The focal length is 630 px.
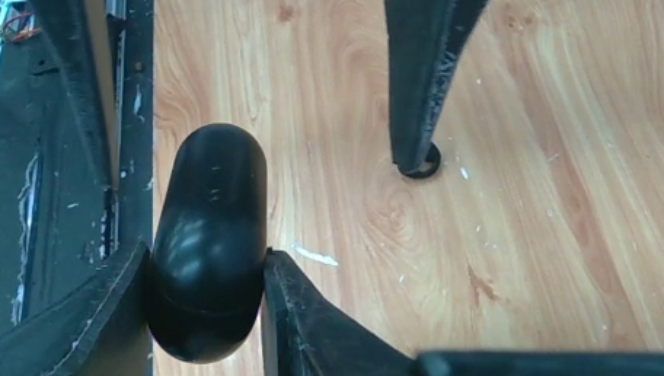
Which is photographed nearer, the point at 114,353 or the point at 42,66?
the point at 114,353

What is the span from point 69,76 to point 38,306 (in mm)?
321

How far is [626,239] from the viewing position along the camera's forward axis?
0.372 meters

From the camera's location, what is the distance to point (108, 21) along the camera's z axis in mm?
538

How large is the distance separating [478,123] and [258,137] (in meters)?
0.148

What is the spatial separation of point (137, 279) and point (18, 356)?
0.048 m

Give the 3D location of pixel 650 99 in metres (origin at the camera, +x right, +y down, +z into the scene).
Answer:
(0.188, -0.053, 0.409)

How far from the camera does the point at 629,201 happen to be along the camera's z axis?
0.381m

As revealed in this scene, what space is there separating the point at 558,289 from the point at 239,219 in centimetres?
28.1

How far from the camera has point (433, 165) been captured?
0.409 meters

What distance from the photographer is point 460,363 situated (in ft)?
0.123

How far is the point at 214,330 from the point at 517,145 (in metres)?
0.325

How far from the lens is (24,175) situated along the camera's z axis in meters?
0.470

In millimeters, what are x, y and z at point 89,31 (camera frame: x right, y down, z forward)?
(-58, -38, 143)

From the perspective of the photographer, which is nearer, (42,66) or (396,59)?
(396,59)

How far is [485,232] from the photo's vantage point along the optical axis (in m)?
0.387

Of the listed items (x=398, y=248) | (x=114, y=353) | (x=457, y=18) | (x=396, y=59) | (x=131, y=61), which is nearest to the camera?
(x=114, y=353)

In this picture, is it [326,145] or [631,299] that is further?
[326,145]

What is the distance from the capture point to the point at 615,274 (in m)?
0.364

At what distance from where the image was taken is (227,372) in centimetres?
37.2

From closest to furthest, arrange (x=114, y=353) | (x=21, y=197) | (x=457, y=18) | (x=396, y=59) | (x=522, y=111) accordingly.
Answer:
(x=114, y=353)
(x=457, y=18)
(x=396, y=59)
(x=522, y=111)
(x=21, y=197)

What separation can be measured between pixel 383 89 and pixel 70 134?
250mm

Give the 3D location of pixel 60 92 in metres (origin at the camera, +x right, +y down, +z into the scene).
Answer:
(-0.232, -0.082, 0.505)
